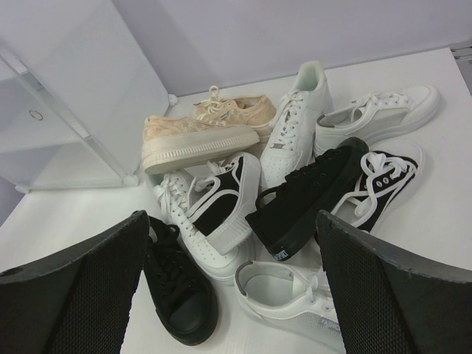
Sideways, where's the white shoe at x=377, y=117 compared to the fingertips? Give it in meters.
0.244 meters right, roughly.
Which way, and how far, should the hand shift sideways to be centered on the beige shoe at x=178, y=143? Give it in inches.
Maybe 3.4 inches left.
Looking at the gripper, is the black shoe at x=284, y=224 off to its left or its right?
That's right.
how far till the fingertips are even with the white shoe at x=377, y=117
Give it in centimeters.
30.4 centimeters along the approach axis.
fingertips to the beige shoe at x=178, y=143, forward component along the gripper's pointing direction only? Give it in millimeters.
254 millimeters from the fingertips.
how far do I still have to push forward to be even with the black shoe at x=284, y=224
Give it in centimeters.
I'd say 10.5 centimeters.
